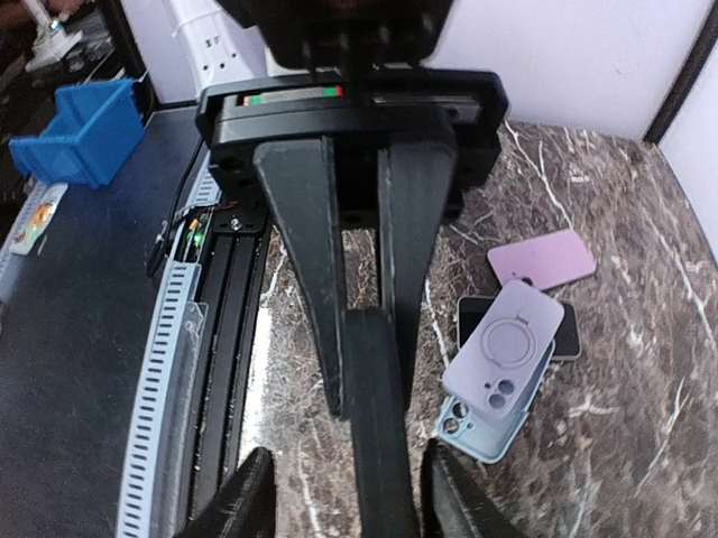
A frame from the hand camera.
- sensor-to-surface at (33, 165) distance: 49.8 cm
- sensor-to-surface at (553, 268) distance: 42.8 cm
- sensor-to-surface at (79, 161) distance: 47.0 cm
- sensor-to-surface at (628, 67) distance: 50.0 cm
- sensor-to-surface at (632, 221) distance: 47.4 cm
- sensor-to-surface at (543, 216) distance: 47.7 cm
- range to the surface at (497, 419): 32.4 cm
